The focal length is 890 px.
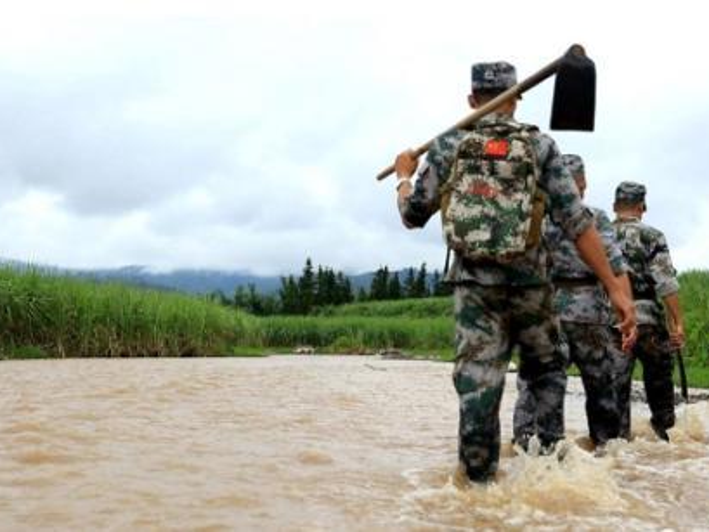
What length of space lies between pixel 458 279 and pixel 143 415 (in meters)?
3.75

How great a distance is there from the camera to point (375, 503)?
440 centimetres

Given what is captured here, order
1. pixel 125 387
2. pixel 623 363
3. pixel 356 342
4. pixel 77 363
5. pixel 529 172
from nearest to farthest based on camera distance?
pixel 529 172
pixel 623 363
pixel 125 387
pixel 77 363
pixel 356 342

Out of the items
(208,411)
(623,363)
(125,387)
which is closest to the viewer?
(623,363)

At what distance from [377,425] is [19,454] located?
3.33 meters

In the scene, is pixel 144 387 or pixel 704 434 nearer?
pixel 704 434

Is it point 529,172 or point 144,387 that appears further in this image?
point 144,387

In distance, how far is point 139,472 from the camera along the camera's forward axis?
4826 millimetres

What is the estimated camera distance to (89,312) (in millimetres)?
16615

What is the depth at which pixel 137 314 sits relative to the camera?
705 inches

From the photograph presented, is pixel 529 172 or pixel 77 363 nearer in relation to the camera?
pixel 529 172

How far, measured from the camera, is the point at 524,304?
15.1 ft

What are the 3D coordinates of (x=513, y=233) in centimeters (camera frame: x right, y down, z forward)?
(78, -16, 441)

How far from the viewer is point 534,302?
15.1 ft

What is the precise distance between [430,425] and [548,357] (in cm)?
303

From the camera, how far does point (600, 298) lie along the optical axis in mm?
6455

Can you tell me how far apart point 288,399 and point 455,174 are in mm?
5487

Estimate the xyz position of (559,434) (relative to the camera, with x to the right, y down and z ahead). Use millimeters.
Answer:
(1252, 1031, 5526)

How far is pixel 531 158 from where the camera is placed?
4503 mm

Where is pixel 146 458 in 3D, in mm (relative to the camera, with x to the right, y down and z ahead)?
(-1247, 1154, 5280)

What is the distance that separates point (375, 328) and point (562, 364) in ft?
86.5

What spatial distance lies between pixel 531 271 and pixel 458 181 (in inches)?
23.0

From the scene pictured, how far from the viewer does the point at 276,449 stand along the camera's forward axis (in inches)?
233
